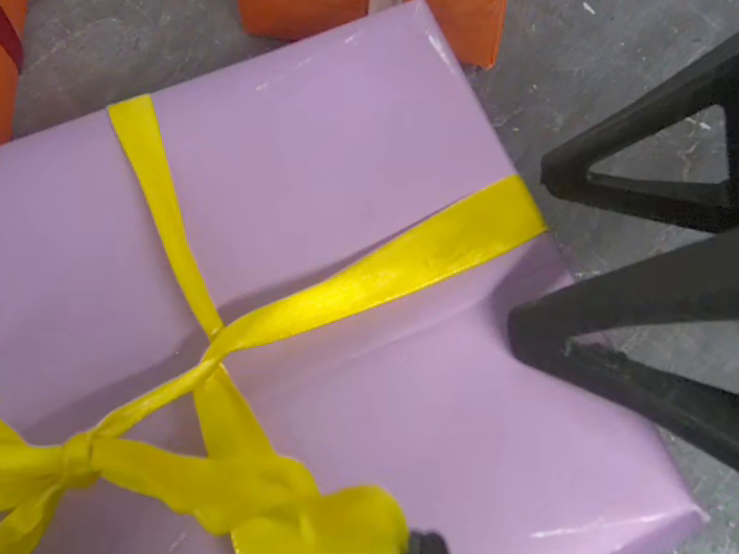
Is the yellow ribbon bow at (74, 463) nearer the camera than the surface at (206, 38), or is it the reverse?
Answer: The yellow ribbon bow at (74, 463).
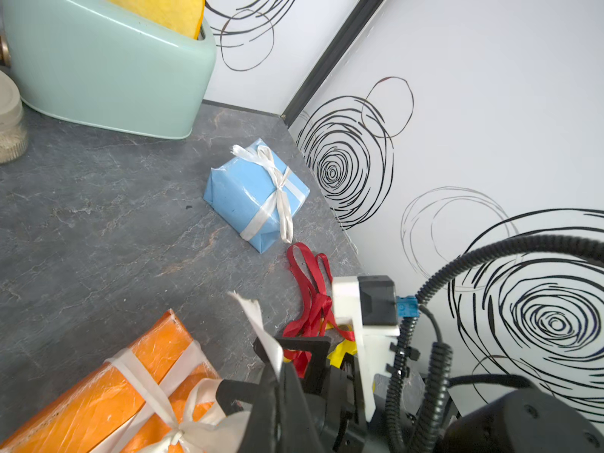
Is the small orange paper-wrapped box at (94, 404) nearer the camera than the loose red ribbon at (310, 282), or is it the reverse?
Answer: The small orange paper-wrapped box.
